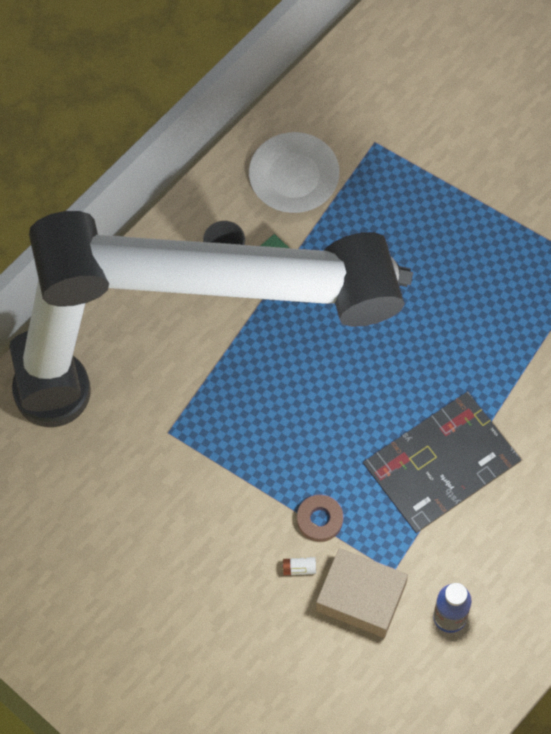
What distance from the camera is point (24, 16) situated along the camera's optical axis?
432.1cm

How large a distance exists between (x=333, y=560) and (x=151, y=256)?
1.923ft

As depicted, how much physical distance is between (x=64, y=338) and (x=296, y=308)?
0.47 m

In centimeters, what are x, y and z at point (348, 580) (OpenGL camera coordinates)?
(11.0, -32.1, -292.7)

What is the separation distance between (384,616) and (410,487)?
225 millimetres

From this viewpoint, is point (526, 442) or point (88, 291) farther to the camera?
point (526, 442)

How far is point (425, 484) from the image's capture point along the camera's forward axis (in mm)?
3026

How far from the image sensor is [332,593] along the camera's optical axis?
2920 mm

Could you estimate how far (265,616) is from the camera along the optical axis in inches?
116.73

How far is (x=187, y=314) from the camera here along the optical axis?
3.15m

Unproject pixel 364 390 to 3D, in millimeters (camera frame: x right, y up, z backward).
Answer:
(141, -37, -3096)

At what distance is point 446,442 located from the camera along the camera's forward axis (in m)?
3.05

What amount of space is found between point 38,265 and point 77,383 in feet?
1.23

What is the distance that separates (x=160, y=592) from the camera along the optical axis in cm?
298.1

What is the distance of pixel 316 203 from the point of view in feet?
10.51

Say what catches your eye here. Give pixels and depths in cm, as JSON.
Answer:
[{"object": "bottle", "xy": [452, 608], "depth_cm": 285.1}, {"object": "book", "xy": [442, 462], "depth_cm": 303.9}]

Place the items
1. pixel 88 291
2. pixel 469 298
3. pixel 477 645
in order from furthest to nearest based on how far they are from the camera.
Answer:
pixel 469 298 > pixel 477 645 > pixel 88 291

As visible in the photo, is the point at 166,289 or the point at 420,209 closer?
the point at 166,289
